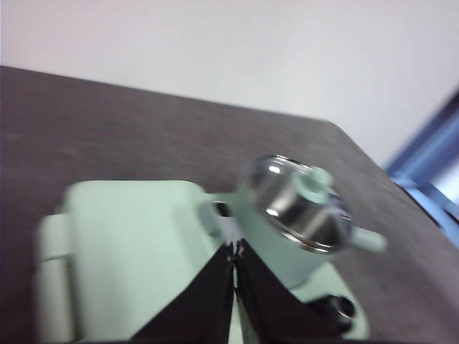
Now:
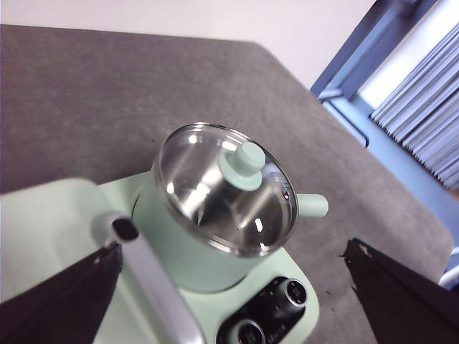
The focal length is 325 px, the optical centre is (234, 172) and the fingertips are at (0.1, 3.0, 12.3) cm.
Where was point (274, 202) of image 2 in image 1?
[334, 220]
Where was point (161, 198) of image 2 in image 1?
[248, 201]
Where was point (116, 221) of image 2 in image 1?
[217, 203]
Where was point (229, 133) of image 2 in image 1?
[302, 167]
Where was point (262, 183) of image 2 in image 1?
[326, 204]
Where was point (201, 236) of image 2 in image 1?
[276, 227]
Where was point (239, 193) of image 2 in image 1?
[307, 206]
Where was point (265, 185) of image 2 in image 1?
[328, 206]
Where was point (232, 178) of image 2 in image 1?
[303, 193]
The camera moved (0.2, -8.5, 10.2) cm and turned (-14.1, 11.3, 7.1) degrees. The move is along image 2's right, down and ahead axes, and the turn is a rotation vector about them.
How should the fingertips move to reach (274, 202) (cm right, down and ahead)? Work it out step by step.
In image 1: (334, 220)
Lens distortion: small
With the camera's turn undone = (334, 220) rotated by (14.1, -11.3, -7.1) degrees = (267, 131)
Disparity in y = 131 - 202 = -71 px
Pixels from centre = 131 - 172 = -41 px
Depth = (focal length × move down - pixels from centre × move ahead) / disparity = (325 × (-8.5) - (-41) × 10.2) / (-71) = (-2762.5 - (-418.2)) / (-71) = -2344.3 / (-71) = 33.0 cm
Right of the camera = (x - centre x) × depth / focal length = (274 - 234) × 33.0 / 325 = 4.1 cm
Down from the camera = (y - centre y) × depth / focal length = (202 - 172) × 33.0 / 325 = 3.0 cm
Offset = (right, down, depth) - fingertips = (4.1, 3.0, 33.0) - (0.1, 3.0, 12.3) = (4.0, 0.0, 20.7) cm
Between the fingers? no
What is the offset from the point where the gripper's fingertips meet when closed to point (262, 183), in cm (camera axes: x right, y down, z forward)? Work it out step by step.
In image 1: (326, 204)
Lens distortion: small
With the camera's turn undone = (326, 204) rotated by (14.1, -11.3, -7.1) degrees = (258, 116)
Disparity in y = 116 - 183 = -67 px
Pixels from centre = 116 - 172 = -56 px
Depth = (focal length × move down - pixels from centre × move ahead) / disparity = (325 × (-8.5) - (-56) × 10.2) / (-67) = (-2762.5 - (-571.2)) / (-67) = -2191.3 / (-67) = 32.7 cm
Right of the camera = (x - centre x) × depth / focal length = (262 - 234) × 32.7 / 325 = 2.8 cm
Down from the camera = (y - centre y) × depth / focal length = (183 - 172) × 32.7 / 325 = 1.1 cm
Offset = (right, down, depth) - fingertips = (2.8, 1.1, 32.7) - (0.1, 3.0, 12.3) = (2.7, -1.9, 20.4) cm
Between the fingers? no
